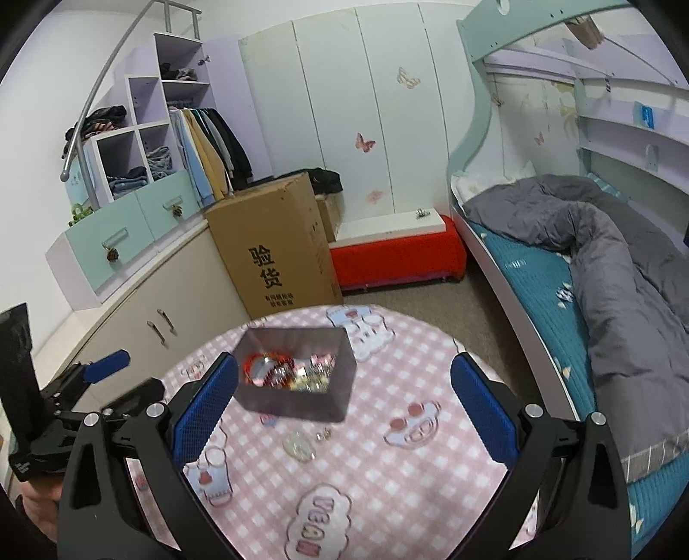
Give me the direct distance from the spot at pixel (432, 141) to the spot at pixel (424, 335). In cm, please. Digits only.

146

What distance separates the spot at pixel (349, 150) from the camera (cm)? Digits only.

150

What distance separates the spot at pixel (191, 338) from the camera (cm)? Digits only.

93

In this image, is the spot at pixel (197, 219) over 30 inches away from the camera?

yes

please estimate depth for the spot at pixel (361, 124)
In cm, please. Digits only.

140

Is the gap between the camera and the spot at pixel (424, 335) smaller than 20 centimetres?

no

